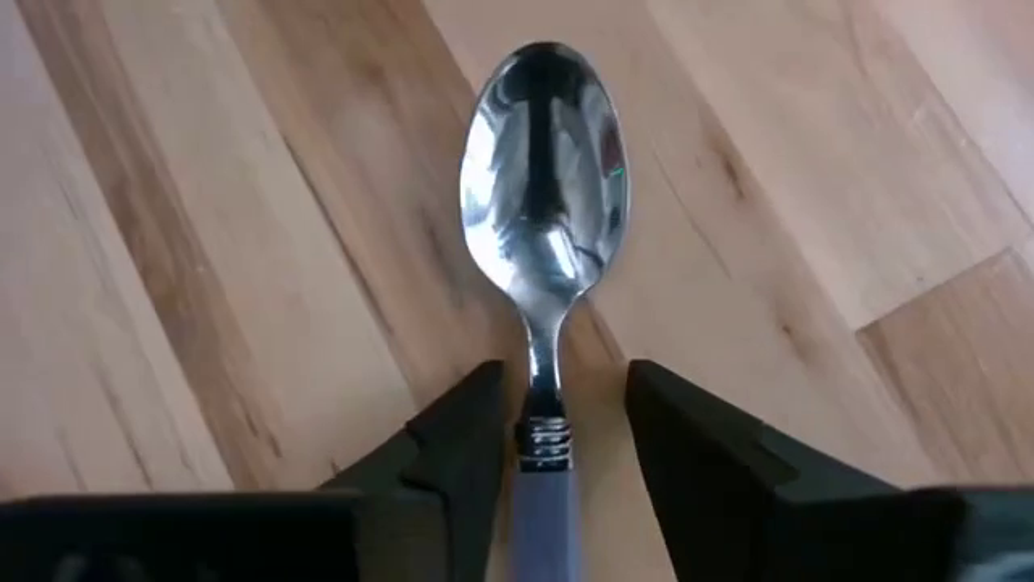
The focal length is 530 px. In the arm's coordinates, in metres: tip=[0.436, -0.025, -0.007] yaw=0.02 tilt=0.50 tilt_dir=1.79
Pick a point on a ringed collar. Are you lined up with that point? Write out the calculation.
Ringed collar: pixel (543, 437)
Going straight down, the gripper lands at: (577, 379)
Error right in the picture ≈ -0.006 m
Error up in the picture ≈ -0.011 m
Picture right, in the arm's axes = (cos(yaw), sin(yaw)) = (cos(0.02), sin(0.02)) = (1.000, 0.020)
Picture up, in the arm's axes = (-sin(yaw), cos(yaw)) = (-0.020, 1.000)
Move = error right × picture right + error up × picture up = -0.006 × (1.000, 0.020) + (-0.011) × (-0.020, 1.000) = (-0.006, -0.011) m
New position = tip + move = (0.436, -0.025) + (-0.006, -0.011) = (0.430, -0.036) m
Length of the move = √((-0.006)² + (-0.011)²) = 0.013 m
Lined up (within 0.02 m)? 0.013 < 0.02, so yes
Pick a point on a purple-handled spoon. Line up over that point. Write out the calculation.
Purple-handled spoon: pixel (543, 162)
Going straight down, the gripper lands at: (577, 379)
Error right in the picture ≈ -0.006 m
Error up in the picture ≈ 0.041 m
Picture right, in the arm's axes = (cos(yaw), sin(yaw)) = (cos(0.02), sin(0.02)) = (1.000, 0.020)
Picture up, in the arm's axes = (-sin(yaw), cos(yaw)) = (-0.020, 1.000)
Move = error right × picture right + error up × picture up = -0.006 × (1.000, 0.020) + 0.041 × (-0.020, 1.000) = (-0.007, 0.041) m
New position = tip + move = (0.436, -0.025) + (-0.007, 0.041) = (0.429, 0.016) m
Length of the move = √((-0.007)² + 0.041²) = 0.042 m
Lined up before moving (within 0.02 m)? 0.042 ≥ 0.02, so no
